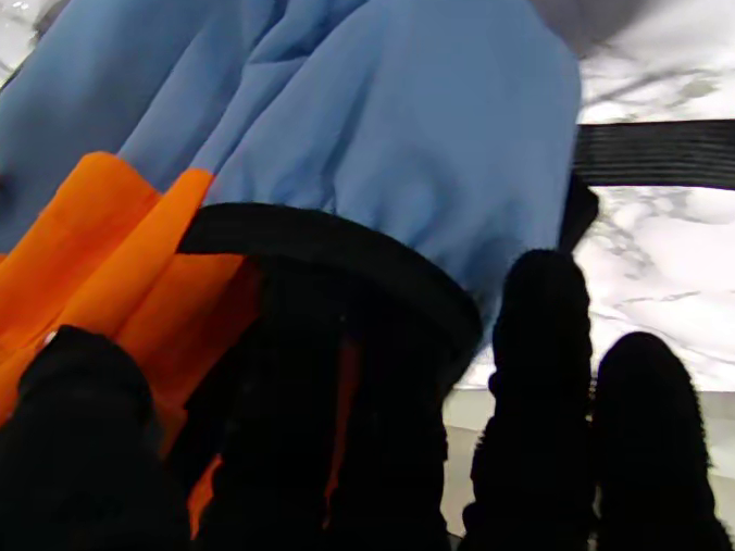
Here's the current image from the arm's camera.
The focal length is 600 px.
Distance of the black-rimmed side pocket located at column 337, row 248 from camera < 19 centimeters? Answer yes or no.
yes

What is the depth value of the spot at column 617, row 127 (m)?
Around 0.232 meters.

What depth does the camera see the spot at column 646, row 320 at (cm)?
Depth: 35.9 centimeters.

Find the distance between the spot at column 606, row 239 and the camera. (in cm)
It's roughly 30.1 centimeters from the lens.

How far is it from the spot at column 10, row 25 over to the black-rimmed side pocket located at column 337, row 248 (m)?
~0.268 meters

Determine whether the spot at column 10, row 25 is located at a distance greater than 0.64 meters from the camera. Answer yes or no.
no

